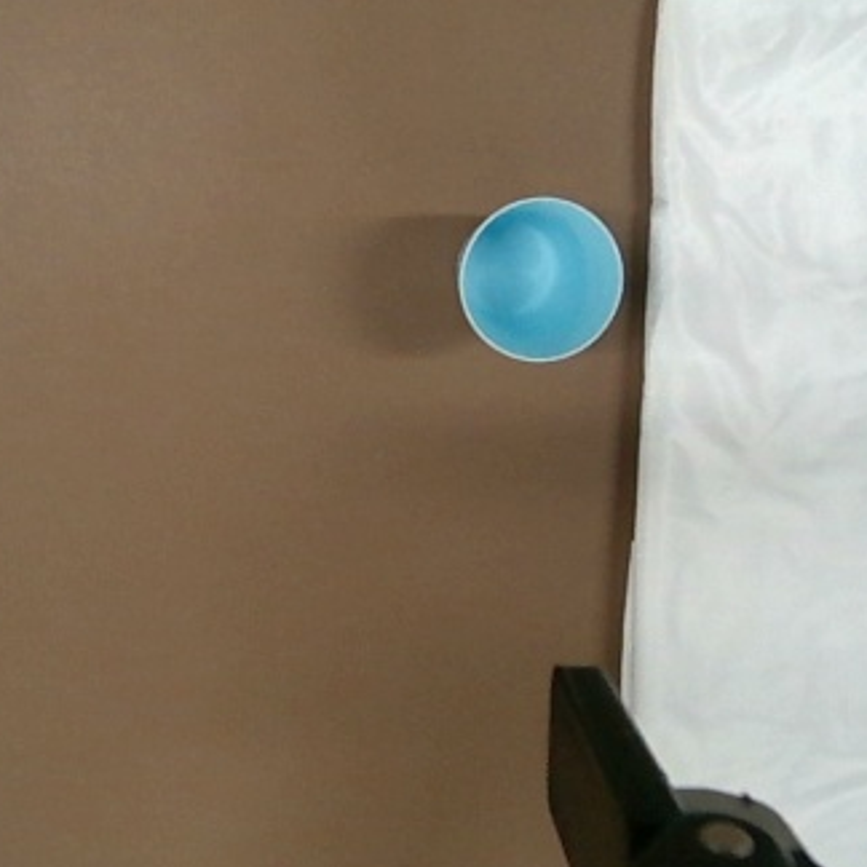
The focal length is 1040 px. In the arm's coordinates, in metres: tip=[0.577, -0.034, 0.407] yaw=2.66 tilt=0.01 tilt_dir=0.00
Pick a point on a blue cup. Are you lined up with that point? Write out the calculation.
Blue cup: pixel (544, 263)
Where the gripper would land: (298, 385)
Error right in the image ≈ 0.134 m
Error up in the image ≈ 0.065 m
Image right, in the arm's axes = (cos(yaw), sin(yaw)) = (cos(2.66), sin(2.66)) = (-0.886, 0.463)
Image up, in the arm's axes = (-sin(yaw), cos(yaw)) = (-0.463, -0.886)
Move = error right × image right + error up × image up = 0.134 × (-0.886, 0.463) + 0.065 × (-0.463, -0.886) = (-0.149, 0.004) m
Goal = tip + move = (0.577, -0.034) + (-0.149, 0.004) = (0.428, -0.030) m
Length of the move = √((-0.149)² + 0.004²) = 0.149 m
Lined up (within 0.02 m)? 0.149 ≥ 0.02, so no
